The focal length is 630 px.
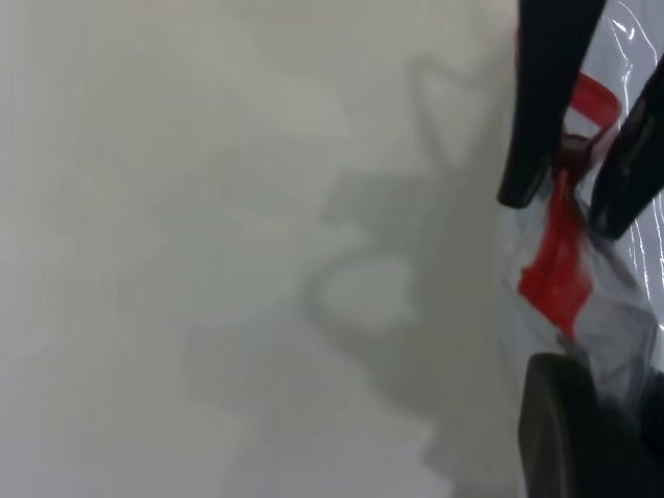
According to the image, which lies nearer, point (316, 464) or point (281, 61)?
point (316, 464)

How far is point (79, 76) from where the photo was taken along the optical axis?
0.32 m

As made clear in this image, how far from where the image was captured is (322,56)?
0.993 ft

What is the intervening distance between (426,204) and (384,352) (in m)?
0.07

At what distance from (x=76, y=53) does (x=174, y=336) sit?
163mm

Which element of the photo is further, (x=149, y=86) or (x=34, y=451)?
(x=149, y=86)

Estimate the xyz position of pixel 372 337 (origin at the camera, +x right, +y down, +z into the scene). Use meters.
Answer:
(0.013, 0.031, 0.242)

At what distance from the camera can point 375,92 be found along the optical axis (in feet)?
0.95

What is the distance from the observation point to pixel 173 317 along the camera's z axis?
0.848ft

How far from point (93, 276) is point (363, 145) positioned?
0.421ft

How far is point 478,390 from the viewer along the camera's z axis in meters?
0.23

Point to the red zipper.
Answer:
[556,259]

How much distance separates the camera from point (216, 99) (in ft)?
0.98

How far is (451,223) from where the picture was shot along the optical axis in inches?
10.16

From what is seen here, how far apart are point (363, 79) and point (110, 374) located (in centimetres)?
16.9

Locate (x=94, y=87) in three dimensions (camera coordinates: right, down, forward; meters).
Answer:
(-0.119, -0.082, 0.312)

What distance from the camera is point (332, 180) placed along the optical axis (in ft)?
0.90
